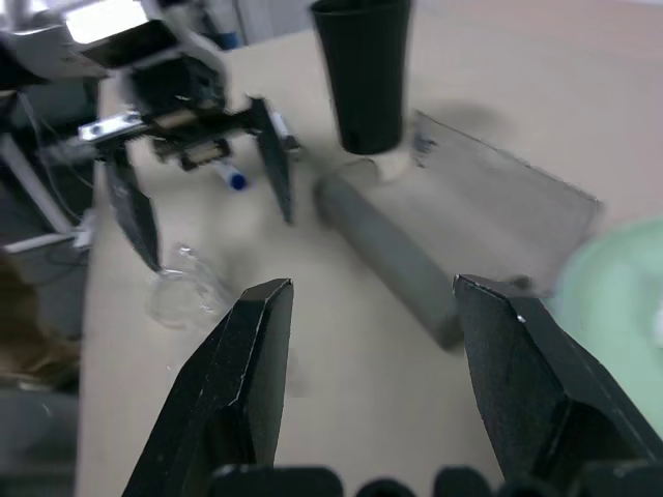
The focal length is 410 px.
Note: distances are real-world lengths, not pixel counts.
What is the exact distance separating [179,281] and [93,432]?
9.8 cm

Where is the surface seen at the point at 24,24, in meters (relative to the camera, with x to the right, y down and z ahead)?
(-0.150, -0.112, 0.202)

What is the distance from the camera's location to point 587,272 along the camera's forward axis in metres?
0.20

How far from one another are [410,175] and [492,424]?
10.10 inches

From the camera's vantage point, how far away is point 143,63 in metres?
0.20

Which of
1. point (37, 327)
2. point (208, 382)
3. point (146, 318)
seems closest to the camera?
point (208, 382)

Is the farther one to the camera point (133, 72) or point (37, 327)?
point (37, 327)

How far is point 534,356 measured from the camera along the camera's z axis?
6.7cm

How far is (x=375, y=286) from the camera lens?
24.2cm

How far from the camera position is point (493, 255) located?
0.789ft

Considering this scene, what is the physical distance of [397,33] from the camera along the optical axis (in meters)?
0.28

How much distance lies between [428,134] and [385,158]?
0.05m

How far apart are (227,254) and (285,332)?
19.5 centimetres

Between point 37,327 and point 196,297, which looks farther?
point 37,327

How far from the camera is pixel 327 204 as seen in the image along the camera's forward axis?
0.26 metres

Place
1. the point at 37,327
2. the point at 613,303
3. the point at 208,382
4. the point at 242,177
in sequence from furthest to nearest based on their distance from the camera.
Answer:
the point at 37,327 → the point at 242,177 → the point at 613,303 → the point at 208,382

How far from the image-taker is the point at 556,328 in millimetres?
70

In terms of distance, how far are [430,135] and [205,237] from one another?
0.578 ft

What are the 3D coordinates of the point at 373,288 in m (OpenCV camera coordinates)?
(0.029, 0.024, 0.241)

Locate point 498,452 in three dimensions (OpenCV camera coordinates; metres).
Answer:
(0.033, 0.039, 0.076)

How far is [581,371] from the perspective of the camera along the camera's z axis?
6.4cm

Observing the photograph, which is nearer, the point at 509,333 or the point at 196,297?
the point at 509,333

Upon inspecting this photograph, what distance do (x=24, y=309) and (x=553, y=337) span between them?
42.33 inches
